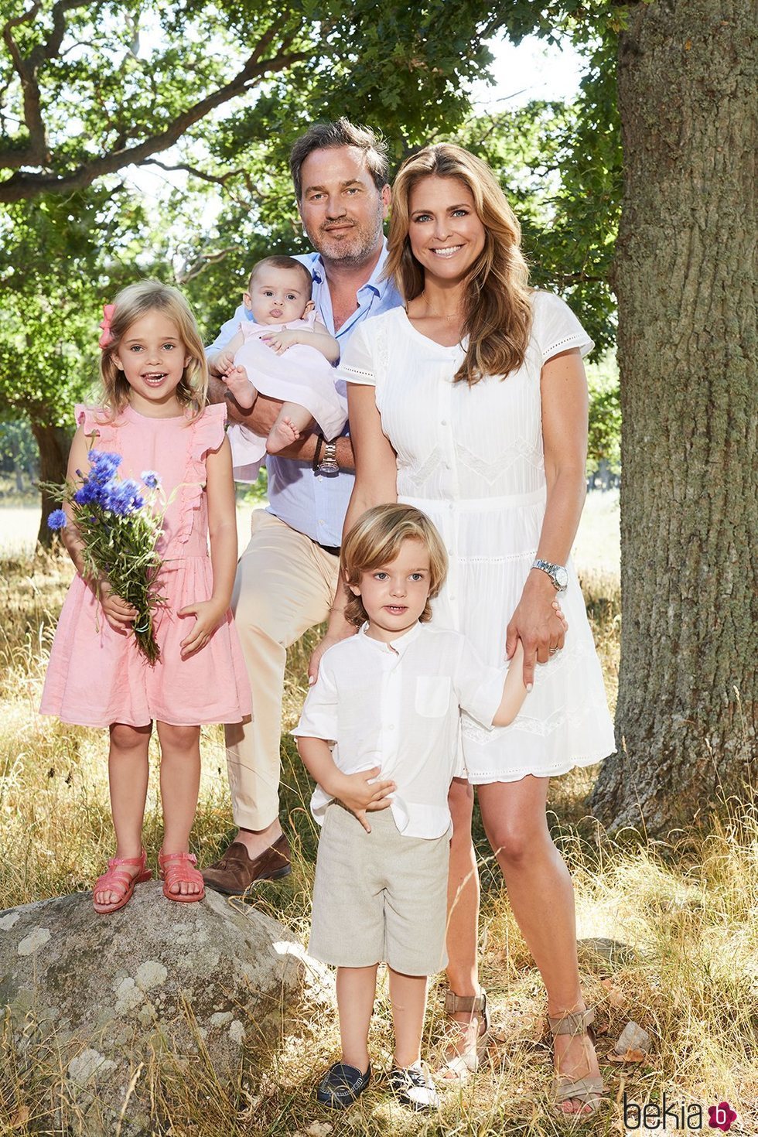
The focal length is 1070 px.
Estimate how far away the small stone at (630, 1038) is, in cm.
325.8
